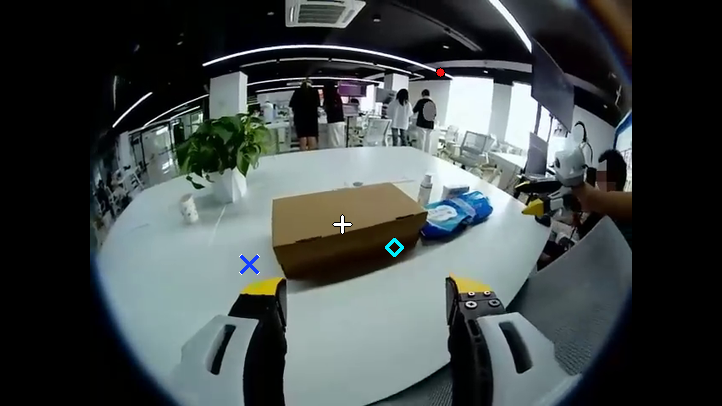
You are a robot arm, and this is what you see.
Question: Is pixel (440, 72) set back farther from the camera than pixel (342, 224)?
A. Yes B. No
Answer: A.

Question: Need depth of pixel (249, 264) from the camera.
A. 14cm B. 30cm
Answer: B.

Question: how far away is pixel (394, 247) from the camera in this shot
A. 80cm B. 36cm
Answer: B.

